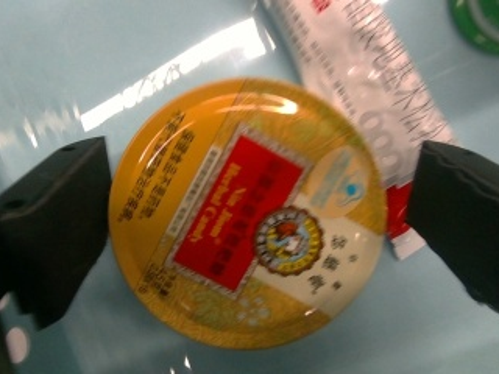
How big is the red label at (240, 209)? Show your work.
True size ~ 3.2 cm
Opposite edges: (203, 276), (272, 152)
Apparent size = sqrt((272 - 203)**2 + (276 - 152)**2) = 142 px
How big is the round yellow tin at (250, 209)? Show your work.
True size ~ 6.2 cm
Opposite edges: (150, 310), (343, 117)
Apparent size = sqrt((343 - 150)**2 + (310 - 117)**2) = 273 px
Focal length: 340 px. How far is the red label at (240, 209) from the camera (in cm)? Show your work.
Depth = focal length * true size / apparent size = 340 * 3.2 / 142 = 7.7 cm
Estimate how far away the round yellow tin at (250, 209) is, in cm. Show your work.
Depth = focal length * true size / apparent size = 340 * 6.2 / 273 = 7.7 cm
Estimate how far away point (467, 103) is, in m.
0.108
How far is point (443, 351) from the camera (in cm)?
11.7
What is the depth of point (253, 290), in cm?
7.8
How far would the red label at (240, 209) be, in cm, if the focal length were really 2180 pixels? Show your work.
Depth = focal length * true size / apparent size = 2180 * 3.2 / 142 = 49.1 cm
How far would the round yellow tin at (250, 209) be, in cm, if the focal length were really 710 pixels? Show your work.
Depth = focal length * true size / apparent size = 710 * 6.2 / 273 = 16.1 cm
